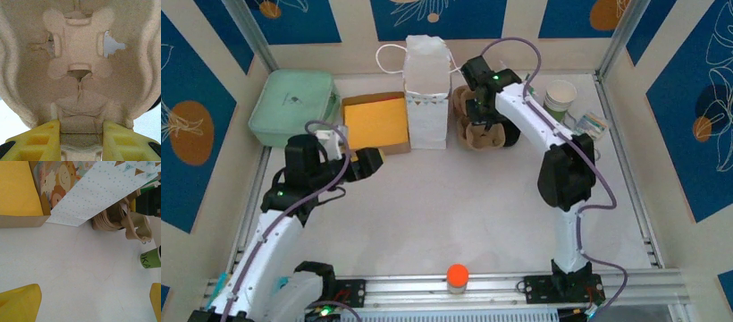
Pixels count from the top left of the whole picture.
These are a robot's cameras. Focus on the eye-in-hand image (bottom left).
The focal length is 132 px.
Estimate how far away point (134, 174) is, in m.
0.222
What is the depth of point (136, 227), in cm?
40.7
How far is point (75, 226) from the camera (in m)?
0.392
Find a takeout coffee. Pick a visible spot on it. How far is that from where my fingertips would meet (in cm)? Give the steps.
Where the fingertips would meet: at (95, 290), depth: about 9.4 cm
Takeout coffee: at (158, 257), depth: about 48.8 cm
Ahead = object depth - fingertip depth = 48.8 - 9.4 = 39.4 cm
Right of the fingertips: about 24.0 cm
Down from the fingertips: about 2.5 cm
Distance = sqrt(ahead^2 + right^2 + down^2) = sqrt(39.4^2 + 24.0^2 + 2.5^2) = 46.2 cm
